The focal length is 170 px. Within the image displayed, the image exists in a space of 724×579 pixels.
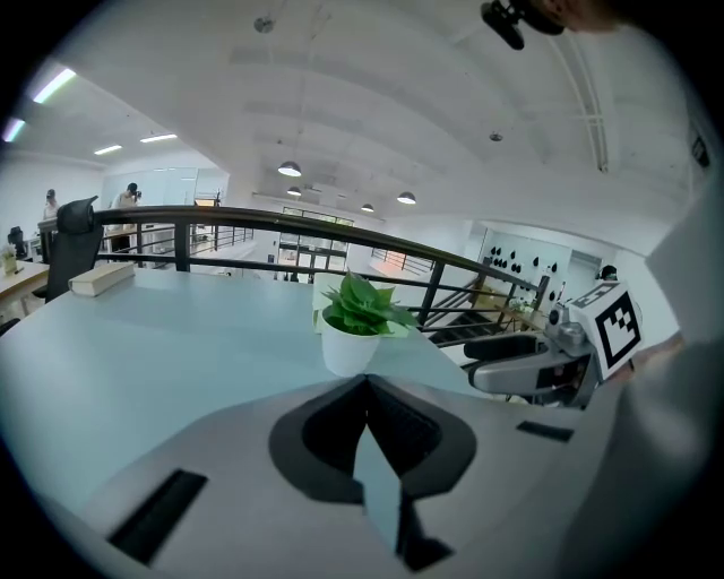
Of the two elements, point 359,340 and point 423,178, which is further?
point 423,178

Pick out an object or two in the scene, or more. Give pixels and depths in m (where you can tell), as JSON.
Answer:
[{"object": "black metal railing", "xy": [215, 213], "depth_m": 0.519}, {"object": "black office chair", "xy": [70, 244]}]

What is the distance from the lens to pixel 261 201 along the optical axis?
5.589 metres

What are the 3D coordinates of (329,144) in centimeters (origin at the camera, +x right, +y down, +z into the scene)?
(-83.8, -388.9, 368.6)

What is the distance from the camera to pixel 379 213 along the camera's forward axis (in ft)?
22.377

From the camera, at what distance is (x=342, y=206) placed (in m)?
6.281

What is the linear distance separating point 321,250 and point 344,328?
728.1 cm

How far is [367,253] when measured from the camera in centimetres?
702.8

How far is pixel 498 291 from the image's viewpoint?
4.372m

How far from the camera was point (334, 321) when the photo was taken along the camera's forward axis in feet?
0.832

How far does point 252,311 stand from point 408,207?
6304 millimetres

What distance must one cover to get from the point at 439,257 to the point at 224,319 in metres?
1.053

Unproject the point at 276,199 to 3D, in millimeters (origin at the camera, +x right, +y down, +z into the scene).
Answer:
(-3196, -3426, 5623)

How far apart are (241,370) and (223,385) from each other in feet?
0.127

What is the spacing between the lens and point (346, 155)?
4.130 meters

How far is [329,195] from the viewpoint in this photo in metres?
5.794

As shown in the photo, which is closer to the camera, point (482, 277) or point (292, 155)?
point (482, 277)

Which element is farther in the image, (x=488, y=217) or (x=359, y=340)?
(x=488, y=217)
